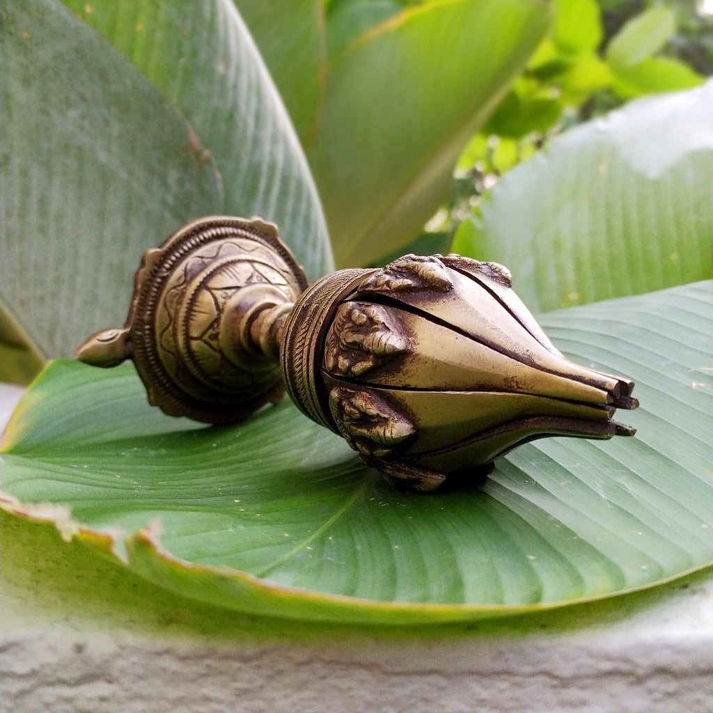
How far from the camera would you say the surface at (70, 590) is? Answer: 10.6 inches.
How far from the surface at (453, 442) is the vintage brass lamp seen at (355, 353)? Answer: 1.2 inches.
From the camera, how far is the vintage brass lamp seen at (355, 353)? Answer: 10.4 inches.
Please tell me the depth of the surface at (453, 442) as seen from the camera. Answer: 10.2 inches.
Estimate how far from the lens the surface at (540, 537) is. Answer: 10.3 inches.
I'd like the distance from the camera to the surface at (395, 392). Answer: 10.2 inches.
